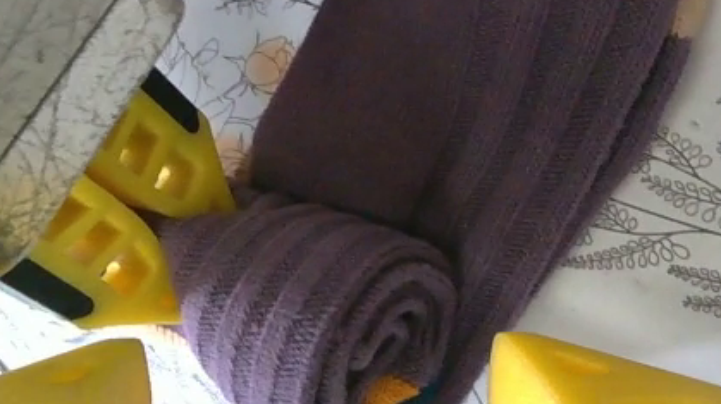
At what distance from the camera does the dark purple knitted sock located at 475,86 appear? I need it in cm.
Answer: 14.4
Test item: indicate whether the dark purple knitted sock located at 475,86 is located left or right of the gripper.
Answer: right
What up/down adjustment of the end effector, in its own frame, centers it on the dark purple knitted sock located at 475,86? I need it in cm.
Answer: up: 1.5
